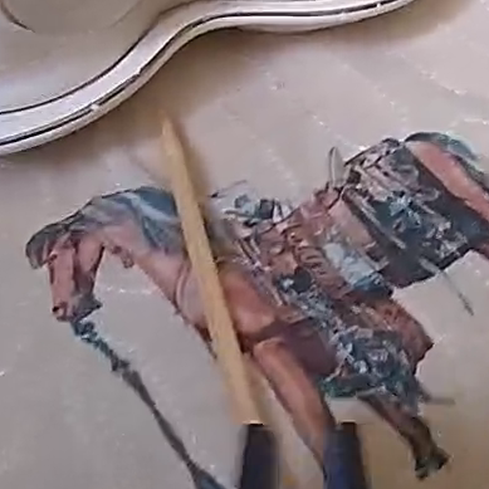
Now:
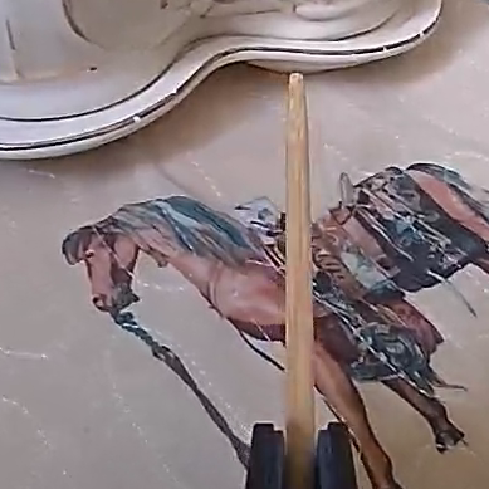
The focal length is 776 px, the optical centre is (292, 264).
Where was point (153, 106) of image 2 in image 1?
[115, 90]
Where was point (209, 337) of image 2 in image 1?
[172, 348]
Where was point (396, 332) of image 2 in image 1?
[380, 337]
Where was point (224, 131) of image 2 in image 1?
[207, 104]
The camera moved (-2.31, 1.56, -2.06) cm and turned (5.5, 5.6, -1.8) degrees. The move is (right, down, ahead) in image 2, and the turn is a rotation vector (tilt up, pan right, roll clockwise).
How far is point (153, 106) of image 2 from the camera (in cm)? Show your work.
Match in image 1: (115, 90)
Lens distortion: too large to triangulate
Depth by eye: about 20.1 cm
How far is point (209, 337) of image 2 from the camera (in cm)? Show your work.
Match in image 1: (172, 348)
Lens distortion: small
Corrected for the turn = (172, 348) rotated by (-5.5, -5.6, 1.8) degrees = (86, 422)
Shift in x = 86 - 209 = -123 px
Pixels from centre = 86 - 292 = -206 px
Depth = (focal length * move right - pixels from centre * move ahead) / shift = (776 * (-2.31) - (-206) * (-2.06)) / (-123) = (-1792.56 - 424.36) / (-123) = -2216.92 / (-123) = 18.0 cm
